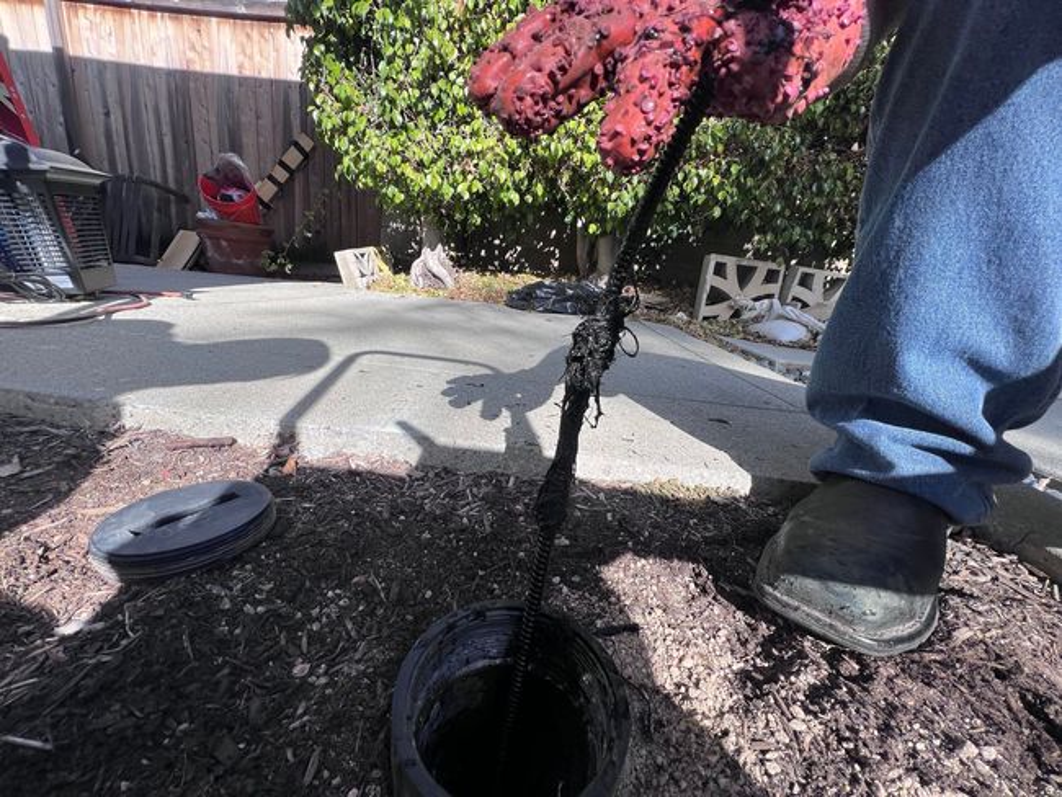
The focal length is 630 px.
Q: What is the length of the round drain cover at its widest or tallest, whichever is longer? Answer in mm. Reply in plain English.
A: The real-world length of the round drain cover comes to approximately 136 millimeters.
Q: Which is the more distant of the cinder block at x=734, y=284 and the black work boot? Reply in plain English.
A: Of the cinder block at x=734, y=284 and the black work boot, the more distant from the viewpoint is the cinder block.
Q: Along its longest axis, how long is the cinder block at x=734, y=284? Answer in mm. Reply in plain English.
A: Along its longest axis, the cinder block at x=734, y=284 measures 245 millimeters.
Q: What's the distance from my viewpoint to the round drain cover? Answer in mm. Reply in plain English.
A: The range from the camera to the round drain cover is 445 millimeters.
